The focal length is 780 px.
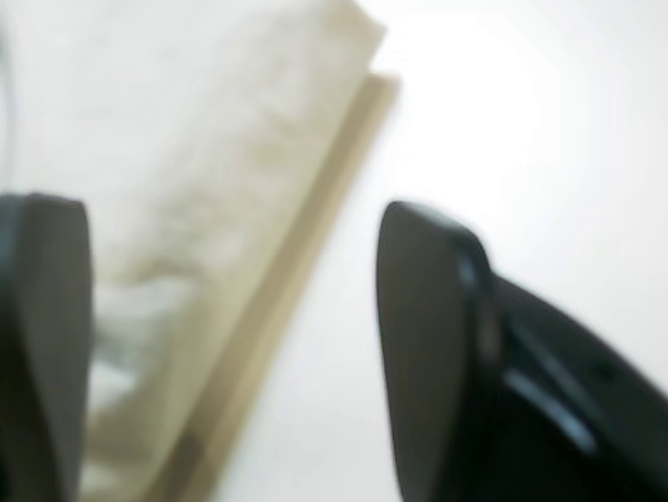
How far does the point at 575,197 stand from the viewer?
0.217m

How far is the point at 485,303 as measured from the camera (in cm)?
8.4

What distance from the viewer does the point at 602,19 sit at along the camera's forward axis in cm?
23.7

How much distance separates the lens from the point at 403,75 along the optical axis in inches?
9.78

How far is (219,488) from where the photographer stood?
0.693 feet

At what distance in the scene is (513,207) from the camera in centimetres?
22.1

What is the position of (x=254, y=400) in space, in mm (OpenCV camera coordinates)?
(-23, 43, 219)

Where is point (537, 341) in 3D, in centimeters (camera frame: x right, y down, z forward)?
(2.0, 1.0, 8.2)

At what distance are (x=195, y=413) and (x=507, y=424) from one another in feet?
0.507

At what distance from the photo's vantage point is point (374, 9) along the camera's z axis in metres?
0.261

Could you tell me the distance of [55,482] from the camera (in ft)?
0.284

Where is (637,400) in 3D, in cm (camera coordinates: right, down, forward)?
(2.8, 1.4, 7.5)

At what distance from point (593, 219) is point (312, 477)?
3.94 inches

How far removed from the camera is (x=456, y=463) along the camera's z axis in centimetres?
8.6
